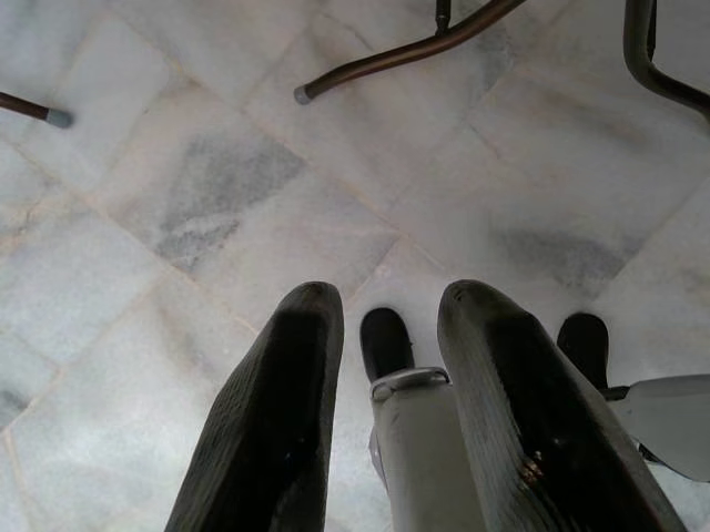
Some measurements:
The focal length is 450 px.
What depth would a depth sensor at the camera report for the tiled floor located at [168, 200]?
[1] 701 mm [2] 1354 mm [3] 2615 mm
[1]
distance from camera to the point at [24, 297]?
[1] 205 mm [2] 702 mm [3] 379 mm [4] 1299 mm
[2]
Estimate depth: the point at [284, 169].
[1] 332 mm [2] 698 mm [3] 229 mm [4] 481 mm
[2]
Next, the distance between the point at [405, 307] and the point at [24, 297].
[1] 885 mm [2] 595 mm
[2]
